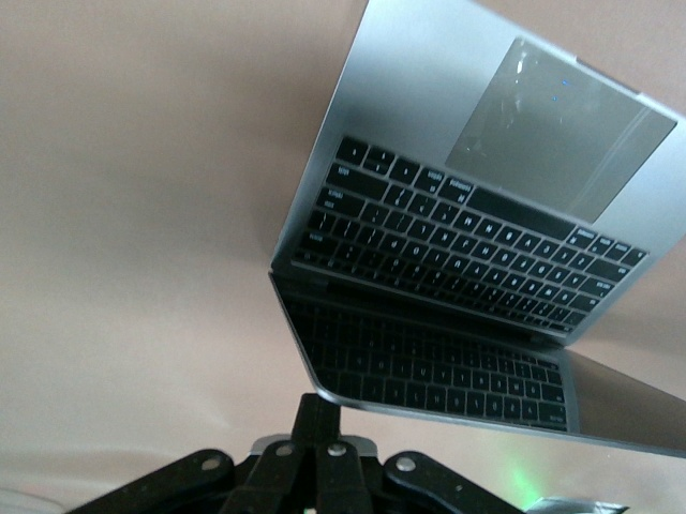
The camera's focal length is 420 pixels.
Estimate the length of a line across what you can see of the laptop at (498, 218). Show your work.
Real size ≈ 21.8 cm
Edge pixels: (469, 423), (526, 32)
Apparent size = √((526 − 469)² + (423 − 32)²) = 395 px
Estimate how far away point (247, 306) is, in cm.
34.2
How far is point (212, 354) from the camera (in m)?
0.372
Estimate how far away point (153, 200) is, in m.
0.278
